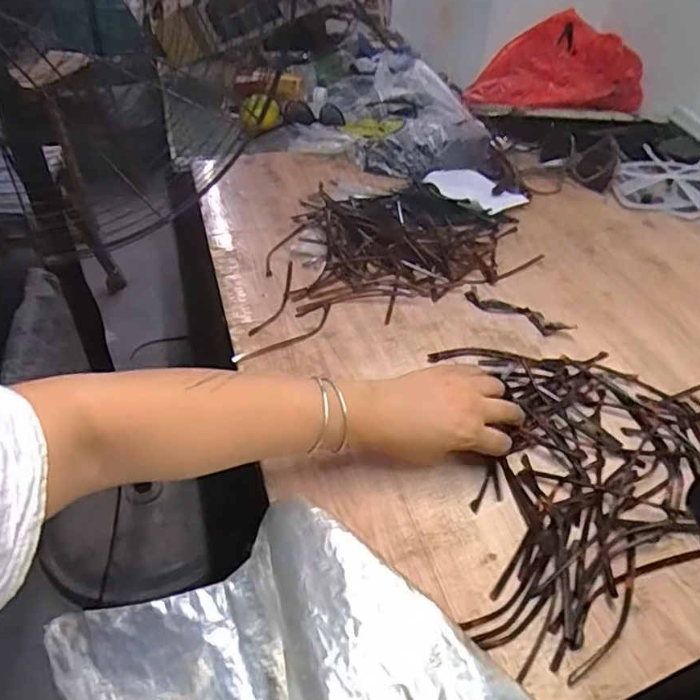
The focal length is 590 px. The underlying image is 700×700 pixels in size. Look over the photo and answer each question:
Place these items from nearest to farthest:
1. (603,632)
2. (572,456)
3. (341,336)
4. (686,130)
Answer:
(603,632) < (572,456) < (341,336) < (686,130)

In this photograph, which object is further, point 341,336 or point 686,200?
point 686,200

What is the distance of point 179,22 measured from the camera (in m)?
1.109

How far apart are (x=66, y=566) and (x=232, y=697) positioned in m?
0.790

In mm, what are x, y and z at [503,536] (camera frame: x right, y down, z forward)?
(121, 147, 465)

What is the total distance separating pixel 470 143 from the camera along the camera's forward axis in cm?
94.0

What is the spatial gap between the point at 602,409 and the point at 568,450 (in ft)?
0.235

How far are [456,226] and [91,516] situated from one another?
89.5cm

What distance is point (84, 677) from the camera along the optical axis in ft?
1.331

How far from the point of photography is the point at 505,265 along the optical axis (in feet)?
2.419

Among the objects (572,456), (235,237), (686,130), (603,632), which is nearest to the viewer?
(603,632)

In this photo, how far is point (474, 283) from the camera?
71.4cm

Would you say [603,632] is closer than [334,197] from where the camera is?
Yes

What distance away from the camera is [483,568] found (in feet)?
1.460

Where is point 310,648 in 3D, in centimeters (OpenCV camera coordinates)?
(-2.6, 19.8, 38.7)

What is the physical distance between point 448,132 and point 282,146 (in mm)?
274

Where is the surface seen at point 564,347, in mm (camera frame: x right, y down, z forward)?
(230, -2, 634)

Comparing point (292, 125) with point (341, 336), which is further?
point (292, 125)

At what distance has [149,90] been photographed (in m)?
2.066

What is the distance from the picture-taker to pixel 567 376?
1.927ft

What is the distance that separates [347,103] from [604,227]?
0.524 metres

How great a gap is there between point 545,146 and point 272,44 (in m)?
0.597

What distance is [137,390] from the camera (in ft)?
1.161
